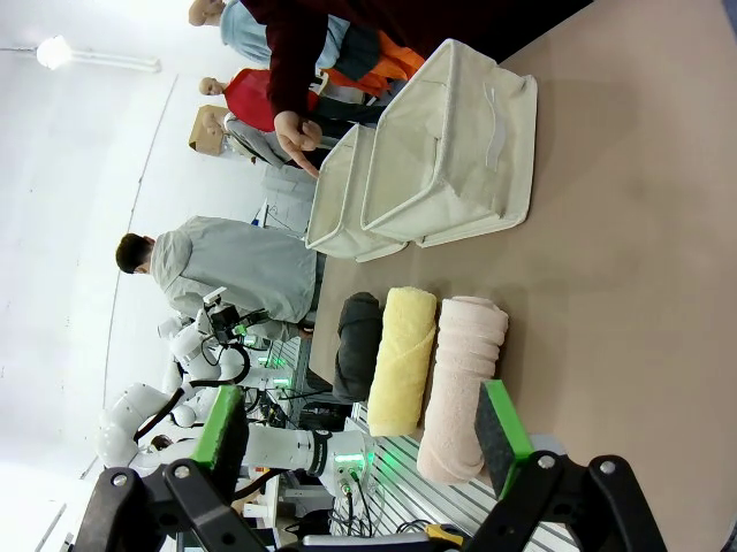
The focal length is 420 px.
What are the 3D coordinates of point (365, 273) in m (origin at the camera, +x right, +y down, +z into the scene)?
(-0.009, -0.024, 0.963)

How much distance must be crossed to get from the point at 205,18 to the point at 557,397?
2.15 m

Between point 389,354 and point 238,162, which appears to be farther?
point 238,162

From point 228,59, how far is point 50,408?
15.173 ft

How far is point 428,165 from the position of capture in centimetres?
72.0

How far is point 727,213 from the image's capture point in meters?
0.24

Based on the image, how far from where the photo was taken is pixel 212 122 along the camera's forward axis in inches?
183.02

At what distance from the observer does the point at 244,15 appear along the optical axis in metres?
1.61

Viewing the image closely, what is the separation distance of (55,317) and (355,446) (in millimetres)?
4572

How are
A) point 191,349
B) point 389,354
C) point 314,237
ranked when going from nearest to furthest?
point 389,354, point 314,237, point 191,349

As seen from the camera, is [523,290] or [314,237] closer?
[523,290]

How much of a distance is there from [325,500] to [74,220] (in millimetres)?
4197

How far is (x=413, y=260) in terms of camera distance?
740 mm

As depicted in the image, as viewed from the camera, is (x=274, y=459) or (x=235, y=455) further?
(x=274, y=459)

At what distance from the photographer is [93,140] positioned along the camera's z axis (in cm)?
407.6

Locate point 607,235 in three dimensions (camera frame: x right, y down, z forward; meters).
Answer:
(0.231, -0.047, 0.359)

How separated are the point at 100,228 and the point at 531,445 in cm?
520.7

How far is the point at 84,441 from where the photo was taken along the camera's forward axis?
3.92 m

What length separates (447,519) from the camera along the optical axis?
70.7 cm

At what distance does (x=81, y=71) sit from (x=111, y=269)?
8.660ft

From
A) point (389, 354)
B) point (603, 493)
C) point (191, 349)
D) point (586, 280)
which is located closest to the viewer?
point (603, 493)

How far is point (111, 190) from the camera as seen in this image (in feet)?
13.82

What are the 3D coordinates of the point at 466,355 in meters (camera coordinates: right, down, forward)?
(0.106, 0.079, 0.444)
